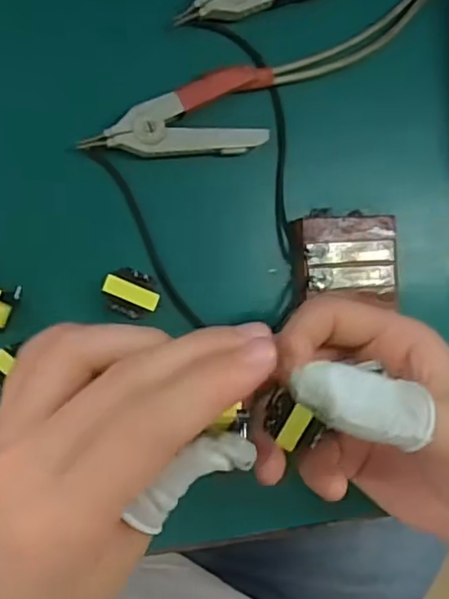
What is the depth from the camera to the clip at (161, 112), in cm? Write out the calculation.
Edge pixels: (78, 144), (269, 137)
True size across the line of sight: about 8.9 cm
Size in pixels = sqrt((269 - 78)^2 + (144 - 137)^2) = 191 px
Focal length: about 590 px
Depth = focal length * true size / size in pixels = 590 * 8.9 / 191 = 27.5 cm
